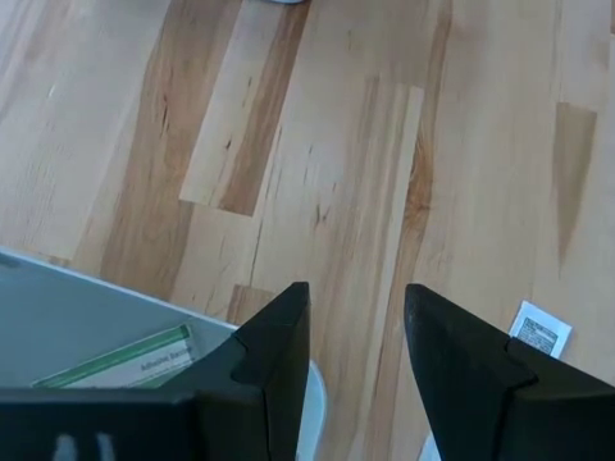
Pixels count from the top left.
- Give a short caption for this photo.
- Robot gripper above a wooden tabletop
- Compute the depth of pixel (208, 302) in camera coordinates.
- 0.230 m
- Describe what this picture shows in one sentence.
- Two black gripper fingers hang over a striped wooden surface, with a pale bin holding a green and white item at the lower left and a small white tag with a printed square code at the right.
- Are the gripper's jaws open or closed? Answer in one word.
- Open
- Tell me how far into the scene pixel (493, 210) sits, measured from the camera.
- 0.256 m
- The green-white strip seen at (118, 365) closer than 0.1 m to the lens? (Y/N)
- N
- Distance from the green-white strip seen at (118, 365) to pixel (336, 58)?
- 0.224 m
